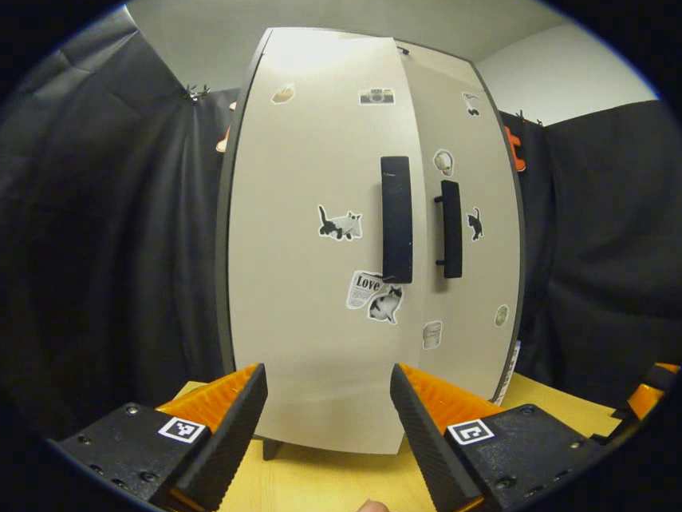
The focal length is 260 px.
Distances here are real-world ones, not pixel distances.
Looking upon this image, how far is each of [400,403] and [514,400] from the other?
641mm

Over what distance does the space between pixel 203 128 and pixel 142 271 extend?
2.241 ft

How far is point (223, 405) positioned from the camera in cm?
8.9

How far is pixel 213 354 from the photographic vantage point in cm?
85.8

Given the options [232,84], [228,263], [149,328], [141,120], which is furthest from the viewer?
[232,84]

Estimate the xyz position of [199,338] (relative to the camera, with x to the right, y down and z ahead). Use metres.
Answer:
(-0.549, 0.364, 0.834)

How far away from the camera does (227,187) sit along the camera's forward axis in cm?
27.8

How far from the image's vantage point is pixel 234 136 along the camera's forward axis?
280 millimetres

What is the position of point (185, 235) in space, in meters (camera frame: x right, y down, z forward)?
(-0.589, -0.091, 0.838)

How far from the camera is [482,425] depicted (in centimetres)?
6.2

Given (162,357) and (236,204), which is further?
(162,357)

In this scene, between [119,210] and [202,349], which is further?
[202,349]

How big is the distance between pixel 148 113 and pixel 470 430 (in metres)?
0.97

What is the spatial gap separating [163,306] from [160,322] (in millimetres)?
65

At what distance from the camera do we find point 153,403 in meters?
0.53

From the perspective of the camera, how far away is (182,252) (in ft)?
2.70

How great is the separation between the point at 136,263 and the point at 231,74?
987mm

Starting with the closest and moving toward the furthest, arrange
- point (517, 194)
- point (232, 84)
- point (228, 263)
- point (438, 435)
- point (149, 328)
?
point (438, 435) < point (228, 263) < point (517, 194) < point (149, 328) < point (232, 84)

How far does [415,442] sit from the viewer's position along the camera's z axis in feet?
0.26

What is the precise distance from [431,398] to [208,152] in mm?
1078

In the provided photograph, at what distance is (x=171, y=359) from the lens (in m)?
0.69

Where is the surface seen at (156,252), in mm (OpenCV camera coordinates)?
(-629, -13, 708)

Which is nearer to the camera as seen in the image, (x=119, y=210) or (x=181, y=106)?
(x=119, y=210)
